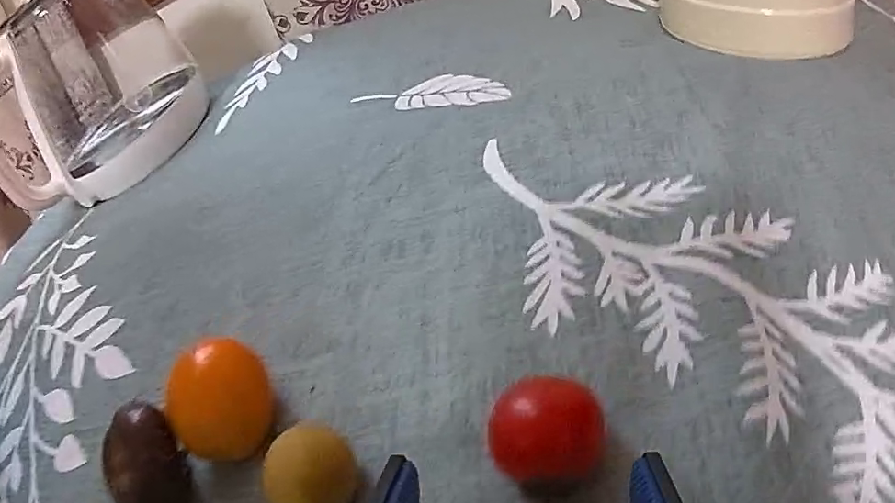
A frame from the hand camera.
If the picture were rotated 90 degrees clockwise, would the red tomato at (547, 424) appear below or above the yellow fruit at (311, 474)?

below

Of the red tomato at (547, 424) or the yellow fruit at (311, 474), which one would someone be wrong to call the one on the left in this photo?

the red tomato

